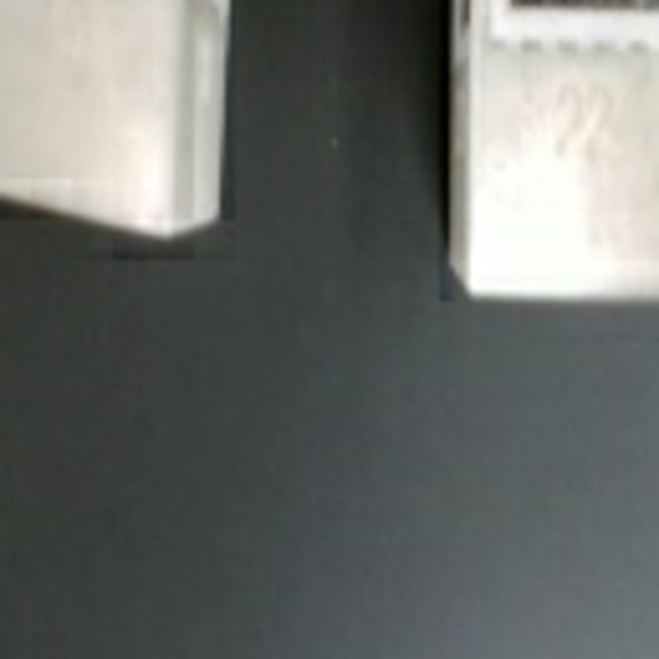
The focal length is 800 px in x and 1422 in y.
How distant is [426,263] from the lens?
13.6 centimetres

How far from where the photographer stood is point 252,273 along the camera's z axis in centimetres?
13.8

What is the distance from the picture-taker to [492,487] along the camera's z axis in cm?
13.8

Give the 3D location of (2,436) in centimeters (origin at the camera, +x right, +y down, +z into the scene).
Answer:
(-5.5, 1.0, 14.3)

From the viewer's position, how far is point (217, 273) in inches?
5.46

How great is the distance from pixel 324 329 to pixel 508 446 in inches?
1.33

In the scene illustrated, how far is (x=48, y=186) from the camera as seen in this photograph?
11.0 centimetres

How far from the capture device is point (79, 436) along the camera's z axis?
142 mm

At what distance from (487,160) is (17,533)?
0.089 m

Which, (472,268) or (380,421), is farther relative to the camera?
(380,421)

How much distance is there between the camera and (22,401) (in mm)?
142

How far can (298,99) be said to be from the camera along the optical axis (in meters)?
0.136

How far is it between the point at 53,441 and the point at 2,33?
46mm

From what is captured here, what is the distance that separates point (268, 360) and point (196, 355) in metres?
0.012

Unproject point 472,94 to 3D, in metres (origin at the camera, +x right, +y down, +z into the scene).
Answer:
(0.019, -0.017, 0.105)

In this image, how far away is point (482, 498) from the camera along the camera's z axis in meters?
0.138

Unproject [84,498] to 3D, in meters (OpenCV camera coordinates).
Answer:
(-0.042, 0.016, 0.142)

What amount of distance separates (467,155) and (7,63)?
2.35 inches

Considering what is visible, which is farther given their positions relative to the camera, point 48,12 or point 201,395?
point 201,395

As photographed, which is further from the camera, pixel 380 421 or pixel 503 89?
pixel 380 421
